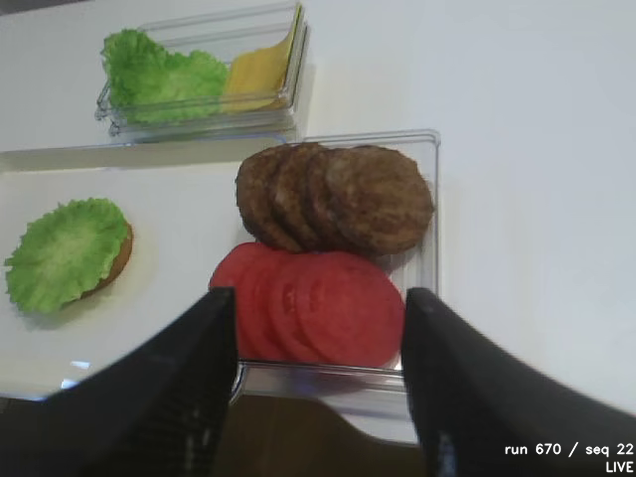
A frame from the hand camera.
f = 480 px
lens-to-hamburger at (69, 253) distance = 17 inches
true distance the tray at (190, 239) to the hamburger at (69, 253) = 4 inches
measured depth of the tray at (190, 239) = 17 inches
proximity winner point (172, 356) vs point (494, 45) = point (172, 356)
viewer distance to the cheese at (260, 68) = 19 inches
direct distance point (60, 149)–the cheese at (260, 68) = 9 inches
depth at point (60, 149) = 21 inches
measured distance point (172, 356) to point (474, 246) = 13 inches
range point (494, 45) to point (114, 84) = 15 inches
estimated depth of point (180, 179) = 19 inches
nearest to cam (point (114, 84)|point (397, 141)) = point (397, 141)
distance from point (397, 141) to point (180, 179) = 9 inches
